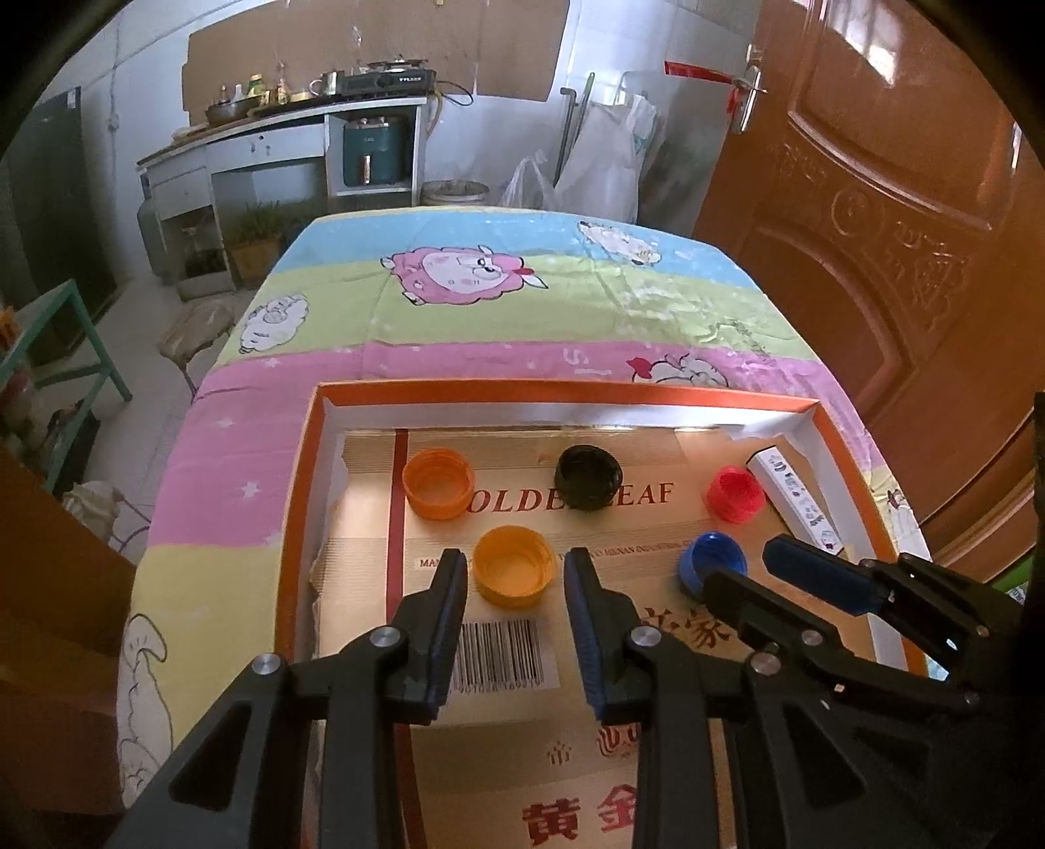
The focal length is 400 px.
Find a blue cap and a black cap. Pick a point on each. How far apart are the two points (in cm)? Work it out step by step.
Blue cap: pixel (712, 549), depth ~ 15.8 cm
Black cap: pixel (589, 475), depth ~ 17.7 cm
Difference across the image ~ 6.2 cm
Depth difference = 17.7 - 15.8 = 1.9 cm
Total distance = sqrt(difference across the image**2 + depth difference**2) = sqrt(6.2**2 + 1.9**2) = 6.5 cm
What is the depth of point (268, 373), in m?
0.205
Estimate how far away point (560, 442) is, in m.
0.198
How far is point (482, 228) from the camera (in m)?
0.361
